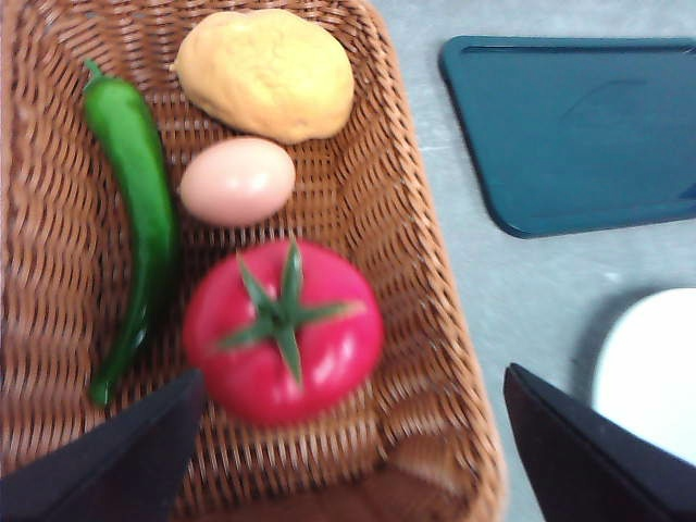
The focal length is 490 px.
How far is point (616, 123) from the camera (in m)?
0.383
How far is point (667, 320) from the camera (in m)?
0.312
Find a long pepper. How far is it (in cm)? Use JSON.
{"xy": [136, 228], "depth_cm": 24.1}
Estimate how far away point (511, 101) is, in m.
0.369
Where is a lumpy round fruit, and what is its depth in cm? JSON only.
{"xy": [268, 72], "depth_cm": 25.3}
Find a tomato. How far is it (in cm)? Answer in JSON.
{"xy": [283, 330], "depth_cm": 19.2}
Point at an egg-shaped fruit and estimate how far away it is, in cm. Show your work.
Location: (237, 179)
Opposite edges: (181, 182), (294, 182)
Size in the image = 294 - 181 = 113 px
Real size ≈ 5.7 cm
Depth = focal length × real size / size in the image = 490 × 5.7 / 113 = 24.7 cm
